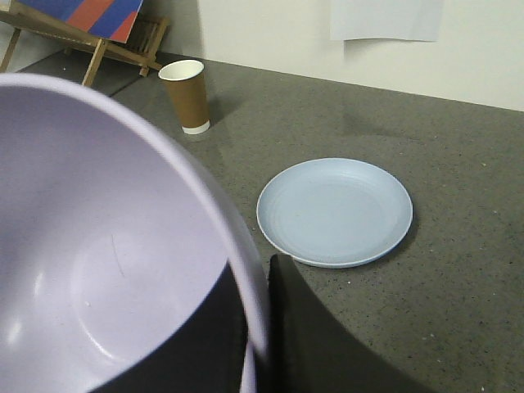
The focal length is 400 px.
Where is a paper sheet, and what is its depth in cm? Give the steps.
Position in the image: (401, 20)
Edges: (331, 20), (440, 20)
Size in the image = 440 − 331 = 109 px
Actual size ≈ 20.1 cm
Depth = focal length × actual size ÷ size in the image = 400 × 20.1 ÷ 109 = 73.8 cm
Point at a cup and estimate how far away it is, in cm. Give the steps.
Position in the image: (182, 77)
Edges: (180, 61), (188, 133)
Size in the image = √((188 − 180)² + (133 − 61)²) = 72 px
Actual size ≈ 14.7 cm
Depth = focal length × actual size ÷ size in the image = 400 × 14.7 ÷ 72 = 81.7 cm
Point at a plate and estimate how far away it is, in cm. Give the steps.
Position in the image: (330, 212)
Edges: (257, 212), (412, 212)
Size in the image = 412 − 257 = 155 px
Actual size ≈ 22.0 cm
Depth = focal length × actual size ÷ size in the image = 400 × 22.0 ÷ 155 = 56.8 cm
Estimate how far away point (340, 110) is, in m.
0.855
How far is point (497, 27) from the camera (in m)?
0.713
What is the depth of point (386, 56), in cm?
85.6
